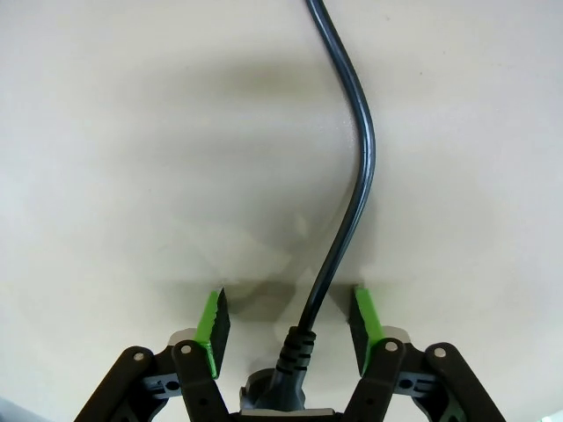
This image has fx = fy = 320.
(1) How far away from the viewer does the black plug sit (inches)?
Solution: around 5.1 in
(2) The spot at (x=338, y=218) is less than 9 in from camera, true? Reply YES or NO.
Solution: YES
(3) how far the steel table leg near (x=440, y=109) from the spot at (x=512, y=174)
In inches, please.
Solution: I can't tell, because I don't see any steel table leg.
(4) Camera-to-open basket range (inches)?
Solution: I'd need a view that shows the open basket, and this one doesn't.
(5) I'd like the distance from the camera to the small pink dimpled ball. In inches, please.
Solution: I don't see a small pink dimpled ball.
